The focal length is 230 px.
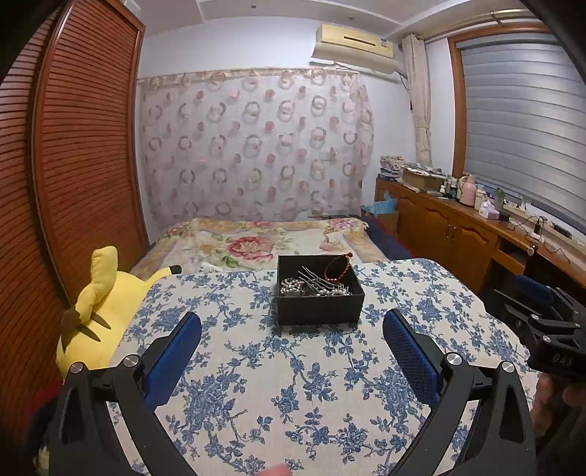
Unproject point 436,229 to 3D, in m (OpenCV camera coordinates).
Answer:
(1.098, -0.152, 1.466)

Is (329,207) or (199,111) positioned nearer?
(199,111)

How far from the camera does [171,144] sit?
1746 mm

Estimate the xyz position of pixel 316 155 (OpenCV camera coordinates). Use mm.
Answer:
(238, -915, 2058)

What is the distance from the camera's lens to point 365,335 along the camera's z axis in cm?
31.0

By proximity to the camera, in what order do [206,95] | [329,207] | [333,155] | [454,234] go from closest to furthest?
1. [454,234]
2. [206,95]
3. [333,155]
4. [329,207]

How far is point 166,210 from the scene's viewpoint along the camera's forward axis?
2.01 metres

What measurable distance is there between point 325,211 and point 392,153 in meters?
1.02

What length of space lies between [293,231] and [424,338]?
1358 mm

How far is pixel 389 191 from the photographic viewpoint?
2.05 metres

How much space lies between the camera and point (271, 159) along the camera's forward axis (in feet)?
6.60

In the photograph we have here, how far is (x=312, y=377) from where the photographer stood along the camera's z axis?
248 mm

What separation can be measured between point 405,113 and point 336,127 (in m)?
0.91

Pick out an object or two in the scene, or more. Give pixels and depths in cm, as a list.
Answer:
- blue-floral cloth table cover (293, 384): 23.9 cm

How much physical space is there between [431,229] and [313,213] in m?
1.20

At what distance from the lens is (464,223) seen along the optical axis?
46.81 inches

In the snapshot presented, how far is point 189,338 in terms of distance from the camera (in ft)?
0.30

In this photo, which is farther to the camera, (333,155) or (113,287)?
(333,155)
